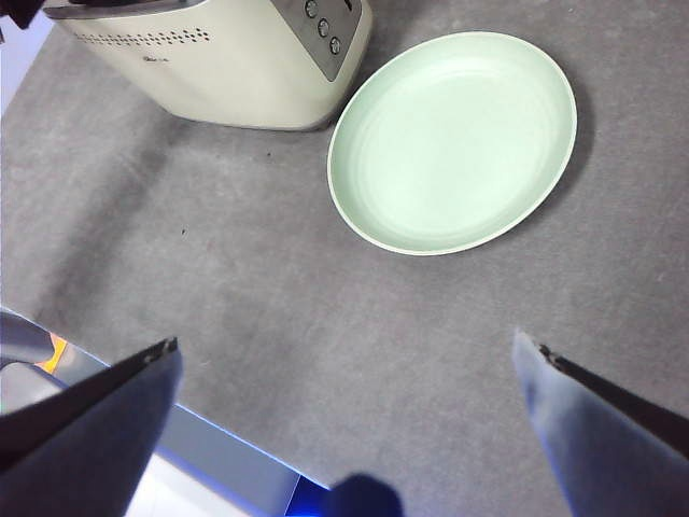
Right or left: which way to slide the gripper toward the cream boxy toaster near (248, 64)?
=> Left
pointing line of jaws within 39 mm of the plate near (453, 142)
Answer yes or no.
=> No
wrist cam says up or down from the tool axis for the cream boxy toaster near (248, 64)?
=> Up
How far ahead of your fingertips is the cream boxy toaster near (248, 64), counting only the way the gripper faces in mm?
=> Around 294 mm
